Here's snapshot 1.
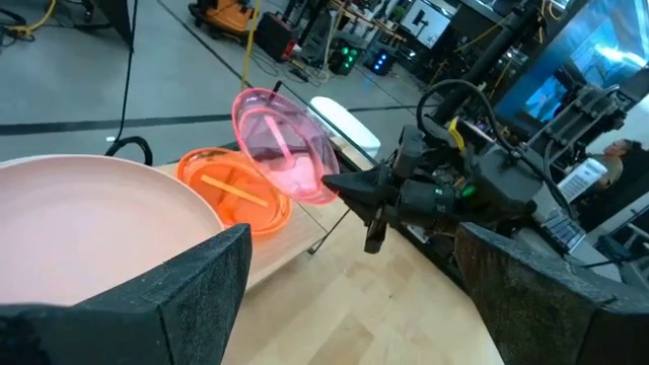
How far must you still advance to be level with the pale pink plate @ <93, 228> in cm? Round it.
Approximately 15cm.
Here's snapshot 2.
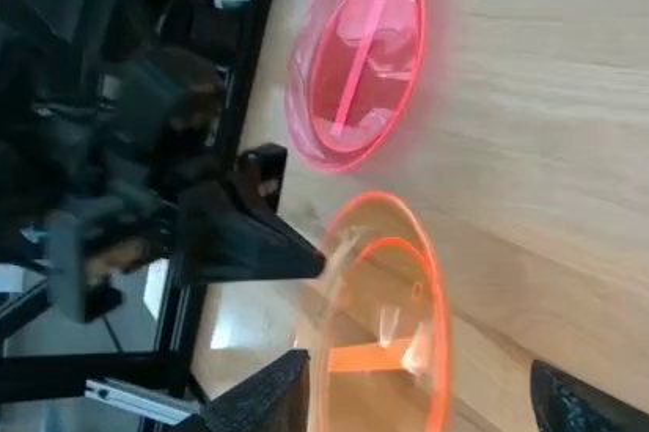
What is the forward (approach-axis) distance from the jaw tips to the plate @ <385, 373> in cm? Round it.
Approximately 20cm.
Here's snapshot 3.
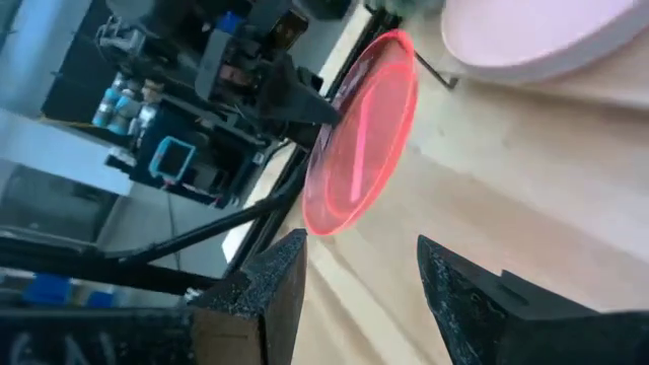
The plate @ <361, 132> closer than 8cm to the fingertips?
No.
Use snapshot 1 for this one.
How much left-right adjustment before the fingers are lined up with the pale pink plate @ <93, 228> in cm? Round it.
Left 21cm.
